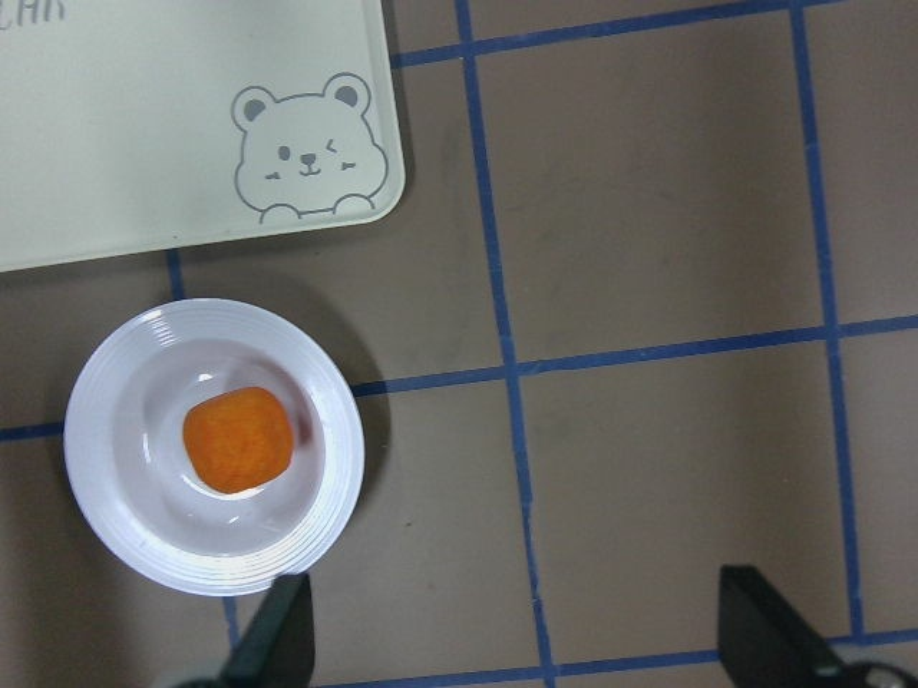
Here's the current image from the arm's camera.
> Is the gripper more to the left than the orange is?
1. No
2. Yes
1
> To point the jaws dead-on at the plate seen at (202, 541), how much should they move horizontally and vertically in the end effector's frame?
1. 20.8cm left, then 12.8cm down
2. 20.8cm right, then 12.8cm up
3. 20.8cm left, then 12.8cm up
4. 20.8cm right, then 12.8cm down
1
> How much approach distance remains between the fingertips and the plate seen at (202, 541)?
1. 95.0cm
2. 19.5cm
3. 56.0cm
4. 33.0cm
4
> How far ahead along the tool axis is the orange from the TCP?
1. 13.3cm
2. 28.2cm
2
